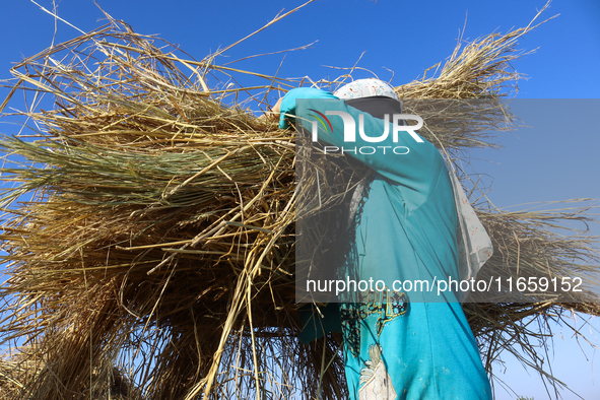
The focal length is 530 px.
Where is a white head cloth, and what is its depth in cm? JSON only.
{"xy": [466, 212], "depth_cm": 165.6}
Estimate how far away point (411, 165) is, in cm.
156.3
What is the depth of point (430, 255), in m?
1.516
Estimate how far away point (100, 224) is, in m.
1.544
